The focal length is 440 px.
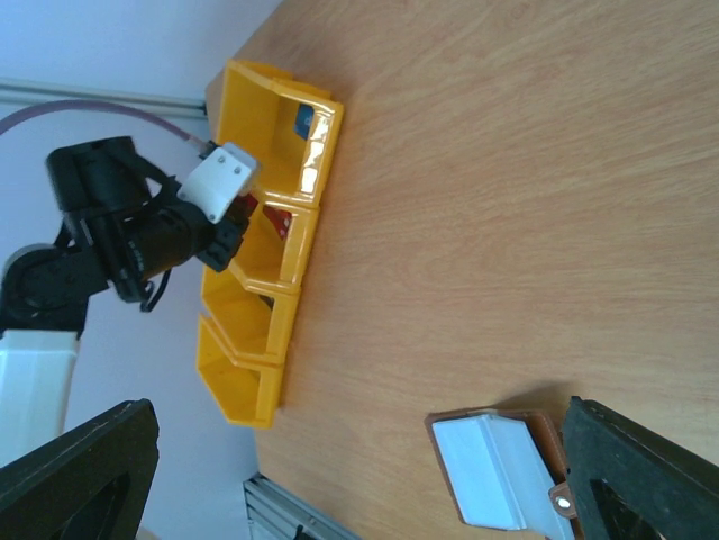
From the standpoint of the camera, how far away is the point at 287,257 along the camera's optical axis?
1.781 ft

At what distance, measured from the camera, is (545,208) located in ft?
1.07

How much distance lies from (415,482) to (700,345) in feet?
1.03

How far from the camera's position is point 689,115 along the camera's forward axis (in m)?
0.25

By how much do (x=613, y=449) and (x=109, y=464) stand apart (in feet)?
0.29

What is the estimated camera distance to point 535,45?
0.32 metres

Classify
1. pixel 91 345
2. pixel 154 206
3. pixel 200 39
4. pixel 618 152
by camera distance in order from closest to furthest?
pixel 618 152
pixel 154 206
pixel 200 39
pixel 91 345

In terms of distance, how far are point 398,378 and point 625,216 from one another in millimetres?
276

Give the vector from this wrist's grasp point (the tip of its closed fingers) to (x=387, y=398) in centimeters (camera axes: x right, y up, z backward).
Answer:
(3.4, -11.3, -39.8)

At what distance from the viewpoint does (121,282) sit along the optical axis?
1.208 feet

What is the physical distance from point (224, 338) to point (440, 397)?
0.36 m

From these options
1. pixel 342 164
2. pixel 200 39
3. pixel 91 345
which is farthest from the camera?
pixel 91 345

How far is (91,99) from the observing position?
0.73m

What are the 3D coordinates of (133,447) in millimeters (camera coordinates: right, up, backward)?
(-43, -35, -85)

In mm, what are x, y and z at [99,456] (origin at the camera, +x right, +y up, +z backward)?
(-44, -32, -74)

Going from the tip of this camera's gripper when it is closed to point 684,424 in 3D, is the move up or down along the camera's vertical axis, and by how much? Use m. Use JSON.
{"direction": "down", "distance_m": 0.064}

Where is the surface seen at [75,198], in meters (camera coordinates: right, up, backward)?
(-0.224, 0.055, -0.350)

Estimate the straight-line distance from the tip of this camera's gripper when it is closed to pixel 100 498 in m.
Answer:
0.05

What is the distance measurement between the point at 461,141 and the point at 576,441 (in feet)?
1.06

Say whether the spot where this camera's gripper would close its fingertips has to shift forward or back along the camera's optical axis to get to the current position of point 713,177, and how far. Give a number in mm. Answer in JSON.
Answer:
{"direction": "forward", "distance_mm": 151}

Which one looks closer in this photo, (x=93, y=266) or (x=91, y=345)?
(x=93, y=266)

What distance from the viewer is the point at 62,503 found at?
0.216 ft

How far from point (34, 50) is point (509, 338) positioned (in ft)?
2.30

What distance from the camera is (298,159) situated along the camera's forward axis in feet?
1.88

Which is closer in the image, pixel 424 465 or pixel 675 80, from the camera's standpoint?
pixel 675 80

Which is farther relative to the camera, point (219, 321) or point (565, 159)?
point (219, 321)

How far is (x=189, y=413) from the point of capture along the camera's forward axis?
2.626 feet
